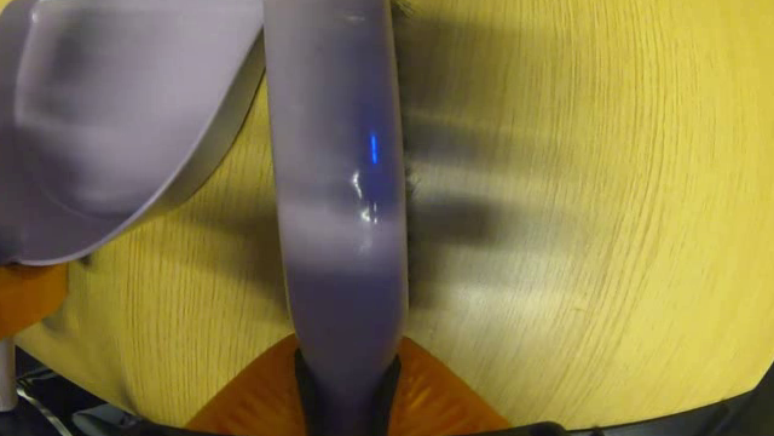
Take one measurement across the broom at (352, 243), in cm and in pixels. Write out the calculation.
True span ≈ 3.4 cm
Edge pixels: (282, 249), (406, 240)
Span in the image = √((406 - 282)² + (249 - 240)²) = 124 px
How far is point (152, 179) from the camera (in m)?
0.18
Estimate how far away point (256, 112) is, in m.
0.17
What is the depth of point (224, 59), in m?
0.17
